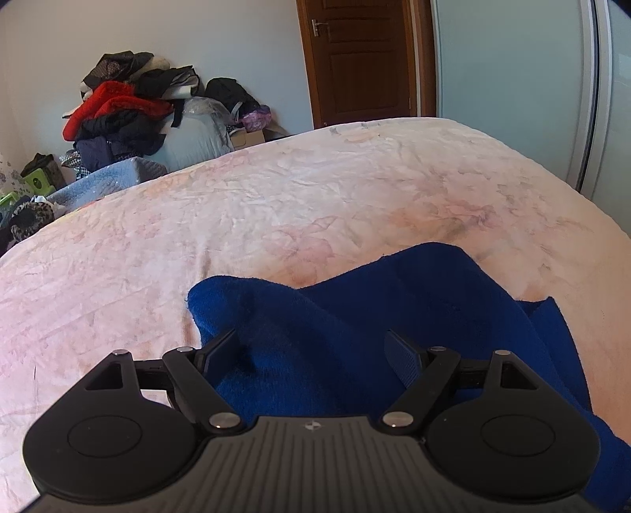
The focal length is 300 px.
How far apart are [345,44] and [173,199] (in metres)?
2.057

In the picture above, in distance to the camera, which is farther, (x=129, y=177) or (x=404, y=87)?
(x=404, y=87)

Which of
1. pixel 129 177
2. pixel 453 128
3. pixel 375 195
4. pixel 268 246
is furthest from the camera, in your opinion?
pixel 129 177

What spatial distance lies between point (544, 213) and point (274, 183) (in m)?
0.374

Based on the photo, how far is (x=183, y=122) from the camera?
1.479 metres

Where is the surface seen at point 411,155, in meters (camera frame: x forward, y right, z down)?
(0.433, 0.158, -0.173)

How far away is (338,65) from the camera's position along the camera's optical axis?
184.0cm

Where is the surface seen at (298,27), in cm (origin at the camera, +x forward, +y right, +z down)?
(163.5, -10.0, -171.3)

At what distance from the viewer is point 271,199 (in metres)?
0.382

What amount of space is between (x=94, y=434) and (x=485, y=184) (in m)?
0.439

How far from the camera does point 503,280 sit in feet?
0.731

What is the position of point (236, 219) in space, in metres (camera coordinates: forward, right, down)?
(0.359, -0.095, -0.056)

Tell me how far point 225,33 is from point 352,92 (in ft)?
3.509

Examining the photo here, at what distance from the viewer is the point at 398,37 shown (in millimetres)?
1748

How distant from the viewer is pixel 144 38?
1.382 m

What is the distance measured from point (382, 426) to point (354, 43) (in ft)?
7.885

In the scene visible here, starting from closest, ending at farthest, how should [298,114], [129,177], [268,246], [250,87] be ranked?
[268,246], [129,177], [250,87], [298,114]

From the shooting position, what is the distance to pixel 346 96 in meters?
2.010

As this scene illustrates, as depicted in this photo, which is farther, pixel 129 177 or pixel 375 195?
pixel 129 177

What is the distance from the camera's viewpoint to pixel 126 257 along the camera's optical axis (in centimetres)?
33.3

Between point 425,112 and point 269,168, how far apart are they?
105.2cm

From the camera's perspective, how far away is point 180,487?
0.127 feet

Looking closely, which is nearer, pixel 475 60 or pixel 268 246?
pixel 268 246
